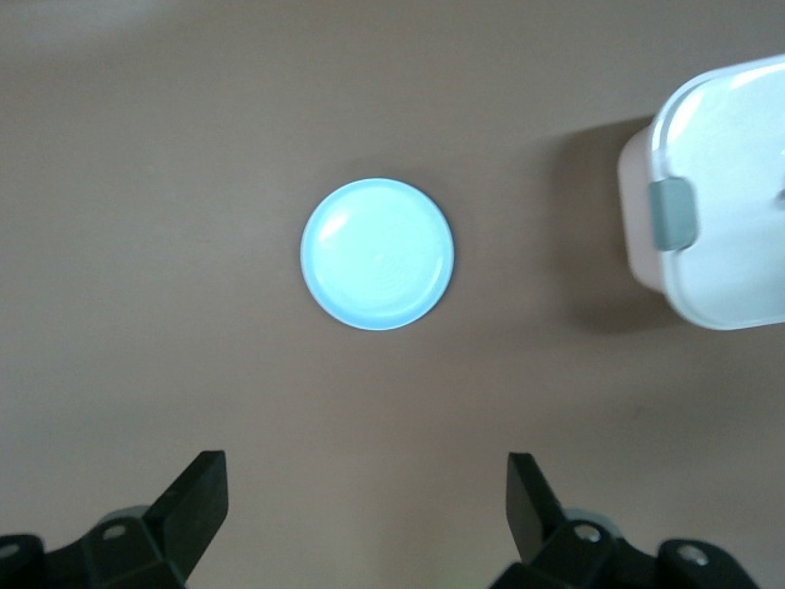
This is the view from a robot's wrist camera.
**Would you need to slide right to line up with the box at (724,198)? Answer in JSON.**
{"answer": true}

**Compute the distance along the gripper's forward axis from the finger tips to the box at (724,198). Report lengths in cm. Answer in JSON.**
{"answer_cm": 27.8}

